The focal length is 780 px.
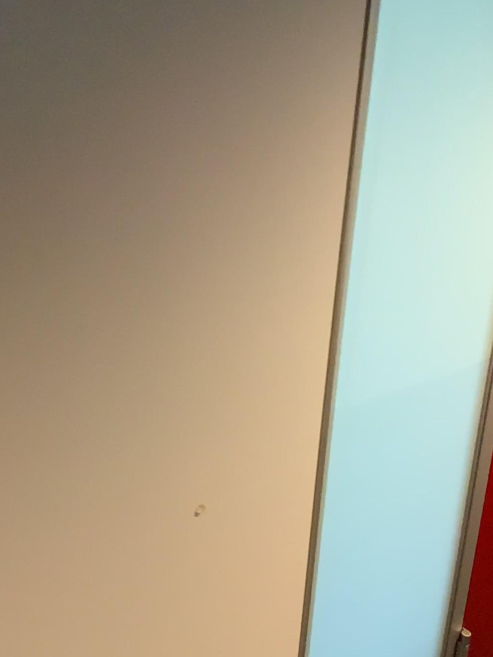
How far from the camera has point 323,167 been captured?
1.01m

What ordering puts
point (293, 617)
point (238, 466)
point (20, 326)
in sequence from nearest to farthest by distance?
1. point (20, 326)
2. point (238, 466)
3. point (293, 617)

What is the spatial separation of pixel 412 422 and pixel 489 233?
0.35 m

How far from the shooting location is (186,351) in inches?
37.0

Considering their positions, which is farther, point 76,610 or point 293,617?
point 293,617

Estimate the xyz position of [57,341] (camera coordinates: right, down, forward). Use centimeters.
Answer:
(-20, 1, 81)

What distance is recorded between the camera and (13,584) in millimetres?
860

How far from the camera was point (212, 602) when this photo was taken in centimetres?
111

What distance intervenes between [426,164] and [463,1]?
23 centimetres

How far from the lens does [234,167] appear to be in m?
0.91

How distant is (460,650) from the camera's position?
1.73 metres

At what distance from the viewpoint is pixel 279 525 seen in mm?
1164

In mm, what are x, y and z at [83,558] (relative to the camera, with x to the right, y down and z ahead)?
(-190, 269, 920)

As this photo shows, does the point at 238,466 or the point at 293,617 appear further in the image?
the point at 293,617

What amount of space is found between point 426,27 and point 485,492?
3.13ft

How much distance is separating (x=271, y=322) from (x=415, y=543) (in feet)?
2.23

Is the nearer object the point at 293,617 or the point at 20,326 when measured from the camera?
the point at 20,326

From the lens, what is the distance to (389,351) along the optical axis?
1.25 meters

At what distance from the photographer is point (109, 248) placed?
83 cm

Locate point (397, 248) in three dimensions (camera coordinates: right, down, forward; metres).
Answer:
(0.23, -0.12, 1.18)

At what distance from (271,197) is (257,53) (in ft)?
0.56

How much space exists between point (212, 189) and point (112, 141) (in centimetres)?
15

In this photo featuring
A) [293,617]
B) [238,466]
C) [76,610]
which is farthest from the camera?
[293,617]
